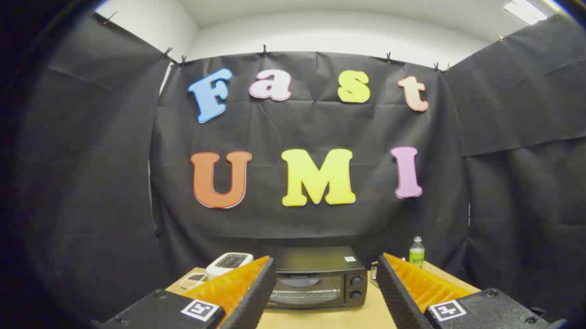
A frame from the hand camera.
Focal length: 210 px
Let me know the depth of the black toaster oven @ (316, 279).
0.482 m
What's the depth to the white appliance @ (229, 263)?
0.619 m
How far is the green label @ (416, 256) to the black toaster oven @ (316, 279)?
0.411 m
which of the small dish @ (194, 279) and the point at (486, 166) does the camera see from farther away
The point at (486, 166)
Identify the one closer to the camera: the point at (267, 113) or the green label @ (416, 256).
The green label @ (416, 256)
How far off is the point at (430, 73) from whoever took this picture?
1.124 m
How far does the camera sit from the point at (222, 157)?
1.014 m
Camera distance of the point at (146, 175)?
0.912 m
